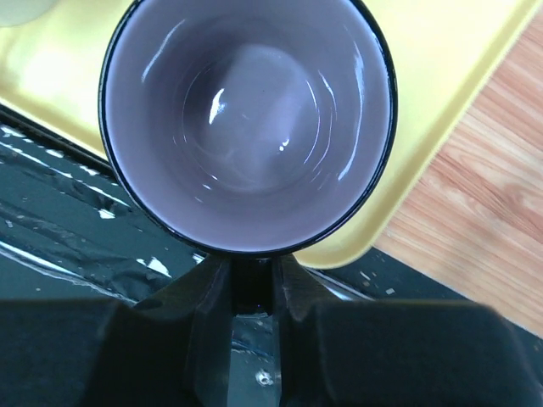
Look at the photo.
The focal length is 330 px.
> Find the distance between the surface at x=290, y=265 and the surface at x=257, y=307. Reply in plain English.
Around 2.8 cm, point to point.
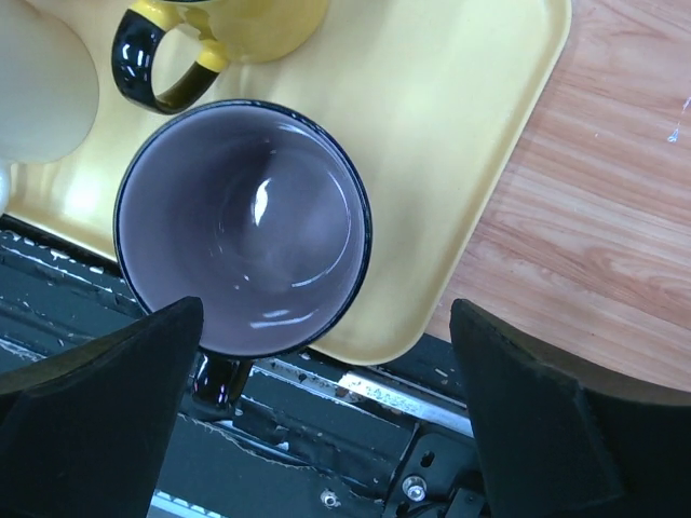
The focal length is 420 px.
> Find the distance between the surface at x=590, y=51 and the surface at x=98, y=101. Reply in plain English.
Around 25.6 cm, point to point.
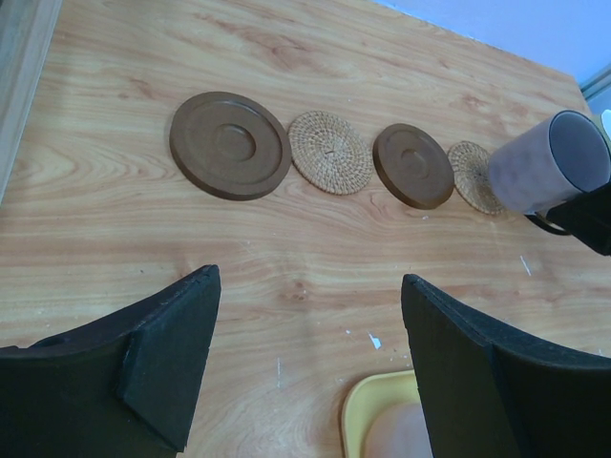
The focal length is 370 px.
> Find the distance between the surface at x=288, y=43 and the surface at x=504, y=81. Reply in plain English.
Around 40.6 cm, point to point.
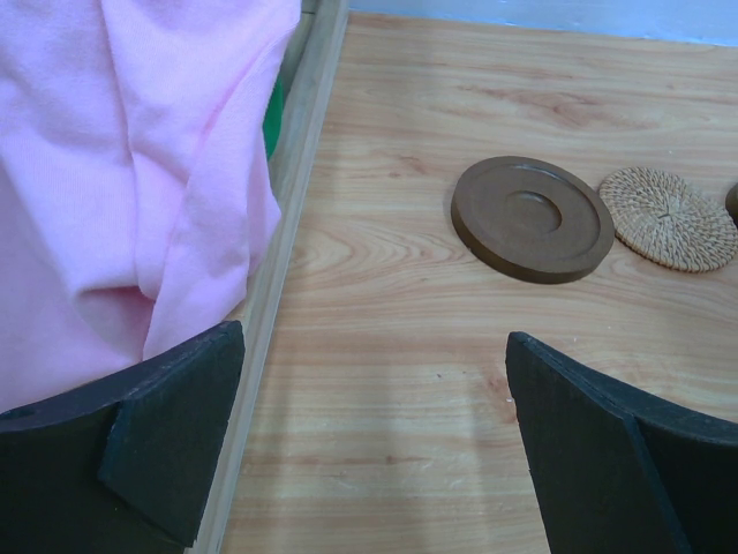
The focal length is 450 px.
> Find the distance between the surface at x=54, y=195 and the surface at x=328, y=377. Reply in plain English.
Around 14.2 cm, point to point.
